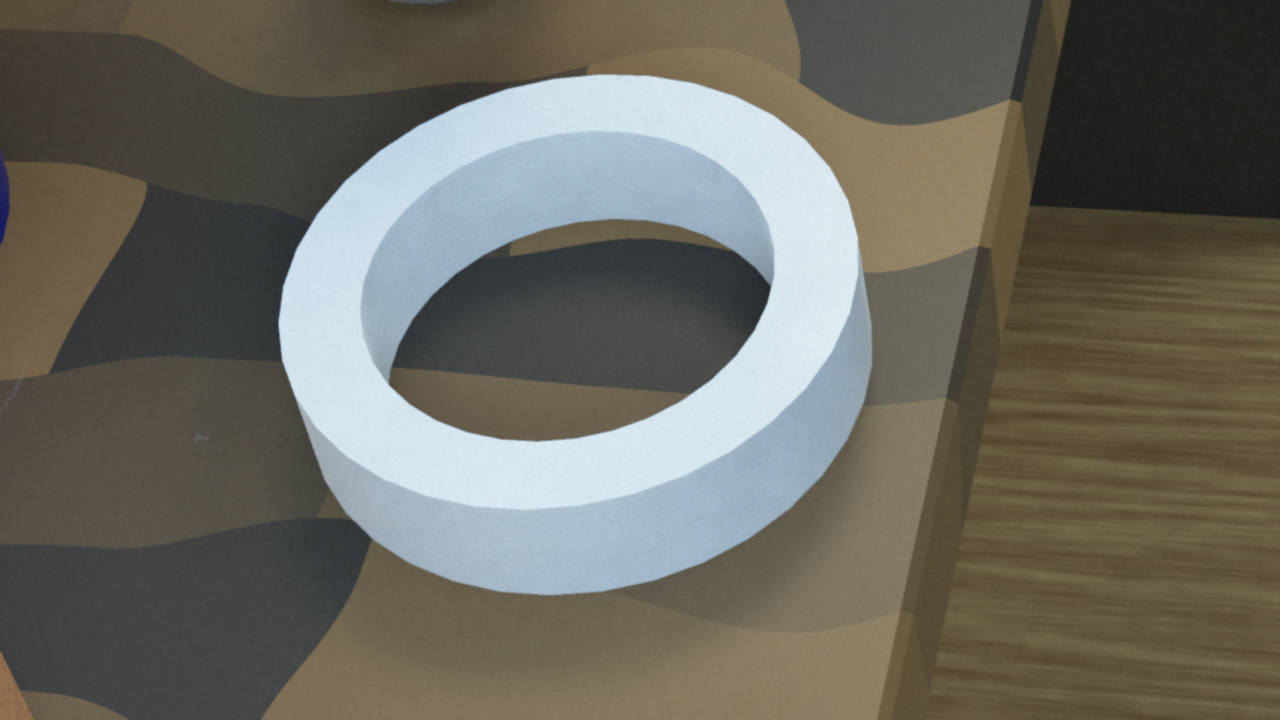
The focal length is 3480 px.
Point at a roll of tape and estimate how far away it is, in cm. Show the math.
Location: (629, 475)
Edge pixels: (307, 428), (857, 239)
Size in the image = sqrt((857 - 307)**2 + (428 - 239)**2) = 582 px
Physical size ~ 10.4 cm
Depth = focal length * physical size / size in the image = 3480 * 10.4 / 582 = 62.2 cm
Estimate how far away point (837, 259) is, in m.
0.620
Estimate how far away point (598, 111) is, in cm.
65.5
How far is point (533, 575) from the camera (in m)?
0.607
